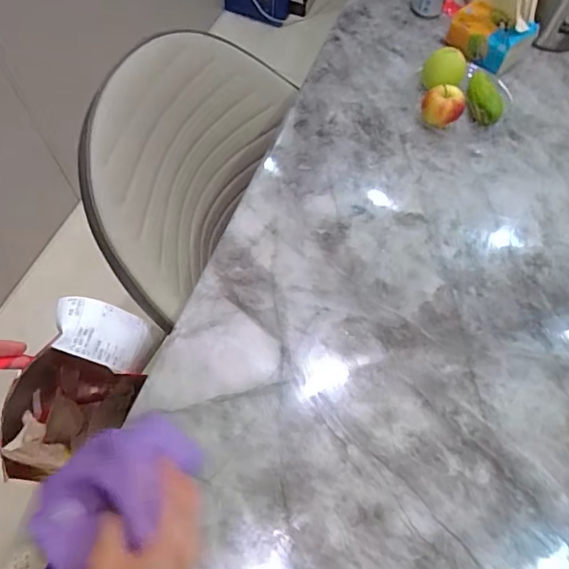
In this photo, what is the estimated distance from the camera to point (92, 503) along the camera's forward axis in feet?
1.443

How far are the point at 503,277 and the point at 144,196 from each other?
0.536 m

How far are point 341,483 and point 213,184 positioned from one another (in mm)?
546

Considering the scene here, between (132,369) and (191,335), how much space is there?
0.368 feet

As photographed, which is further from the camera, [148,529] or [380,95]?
[380,95]

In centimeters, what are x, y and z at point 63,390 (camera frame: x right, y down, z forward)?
(-40.7, 19.5, 82.5)

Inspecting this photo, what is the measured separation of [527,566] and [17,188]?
1475mm

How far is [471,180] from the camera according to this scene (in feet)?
2.409

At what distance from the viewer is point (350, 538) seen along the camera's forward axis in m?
0.489

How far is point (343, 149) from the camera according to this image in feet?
2.474

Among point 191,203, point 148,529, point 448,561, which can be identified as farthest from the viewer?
point 191,203

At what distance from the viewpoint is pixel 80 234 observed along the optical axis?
4.709 ft

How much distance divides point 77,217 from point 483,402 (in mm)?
1303

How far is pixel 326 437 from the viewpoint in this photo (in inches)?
21.23

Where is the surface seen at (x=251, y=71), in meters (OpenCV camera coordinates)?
(-0.058, -0.369, 0.776)

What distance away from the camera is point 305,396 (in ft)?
1.832

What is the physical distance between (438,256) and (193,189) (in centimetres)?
41.4

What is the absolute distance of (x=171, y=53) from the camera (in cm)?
67.5

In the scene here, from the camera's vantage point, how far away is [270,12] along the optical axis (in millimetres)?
2043

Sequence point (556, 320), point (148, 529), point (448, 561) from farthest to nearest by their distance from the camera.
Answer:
point (556, 320) → point (448, 561) → point (148, 529)

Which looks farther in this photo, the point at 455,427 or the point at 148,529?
the point at 455,427

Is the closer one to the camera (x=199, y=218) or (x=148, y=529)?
(x=148, y=529)

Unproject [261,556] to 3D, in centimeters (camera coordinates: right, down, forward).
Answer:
(-2.4, 28.9, 47.6)
